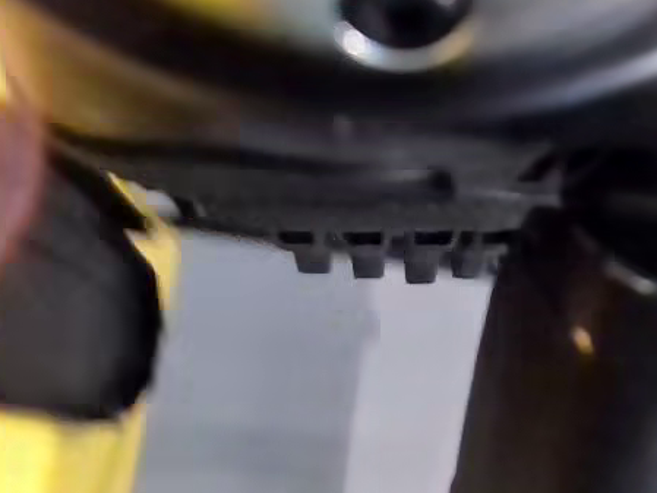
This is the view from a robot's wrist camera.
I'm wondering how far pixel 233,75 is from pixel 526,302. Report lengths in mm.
~42 mm

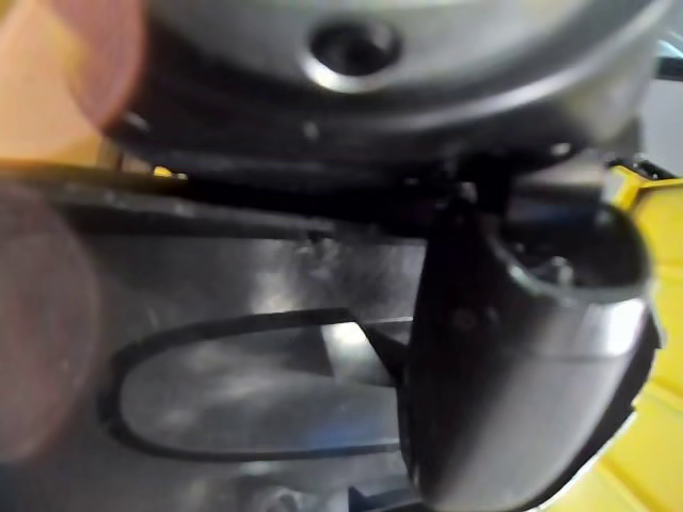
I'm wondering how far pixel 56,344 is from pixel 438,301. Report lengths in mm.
~79 mm

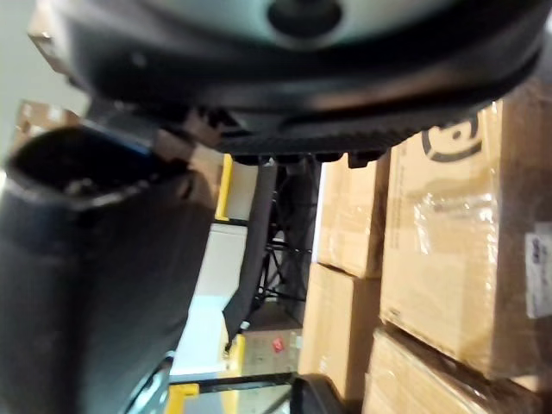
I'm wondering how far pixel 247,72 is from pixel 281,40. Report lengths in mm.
~8 mm

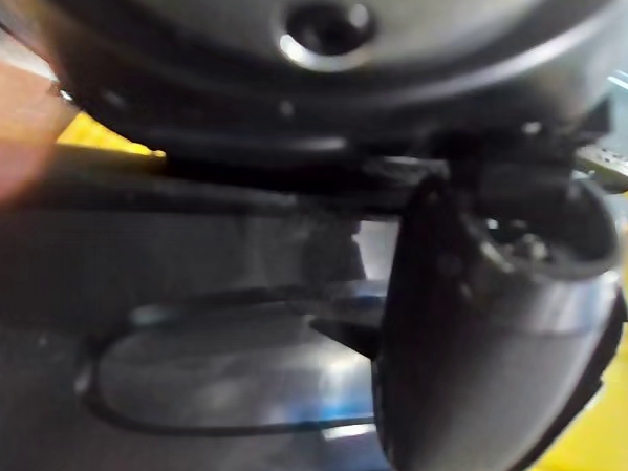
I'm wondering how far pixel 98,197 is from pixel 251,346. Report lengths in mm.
~57 mm

